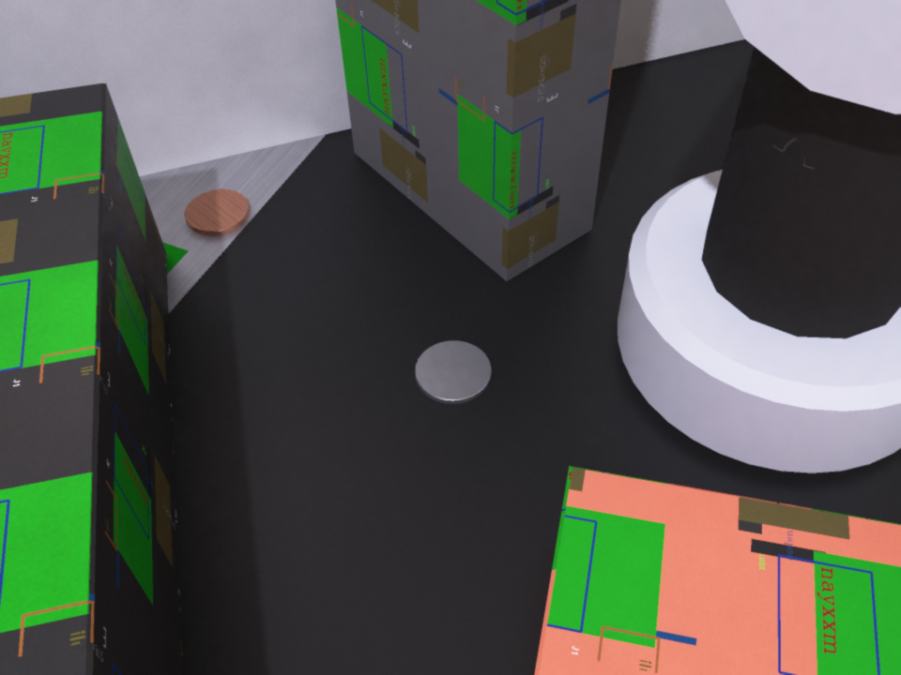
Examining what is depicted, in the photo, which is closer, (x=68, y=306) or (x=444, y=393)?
(x=68, y=306)

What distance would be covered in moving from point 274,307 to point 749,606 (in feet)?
0.54

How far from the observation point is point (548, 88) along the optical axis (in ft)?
0.80

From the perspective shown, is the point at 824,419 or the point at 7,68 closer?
the point at 824,419

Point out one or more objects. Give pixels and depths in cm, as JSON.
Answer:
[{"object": "coin", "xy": [217, 212], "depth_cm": 30.9}]

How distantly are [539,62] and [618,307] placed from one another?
0.267 feet

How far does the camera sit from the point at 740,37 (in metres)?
0.37

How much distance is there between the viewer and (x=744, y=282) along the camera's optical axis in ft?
0.74

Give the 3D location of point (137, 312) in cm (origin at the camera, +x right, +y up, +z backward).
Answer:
(-7.9, 0.6, -23.5)

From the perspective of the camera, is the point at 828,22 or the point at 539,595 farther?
the point at 539,595

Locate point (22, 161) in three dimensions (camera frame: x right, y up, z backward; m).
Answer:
(-0.106, 0.043, -0.229)

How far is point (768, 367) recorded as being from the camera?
22.1cm

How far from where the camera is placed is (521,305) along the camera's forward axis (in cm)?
28.3

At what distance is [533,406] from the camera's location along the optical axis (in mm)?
258

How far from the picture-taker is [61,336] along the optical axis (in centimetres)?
19.2

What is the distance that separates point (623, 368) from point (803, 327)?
0.06m

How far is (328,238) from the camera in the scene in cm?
30.4

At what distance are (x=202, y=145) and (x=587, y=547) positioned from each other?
20.7 centimetres
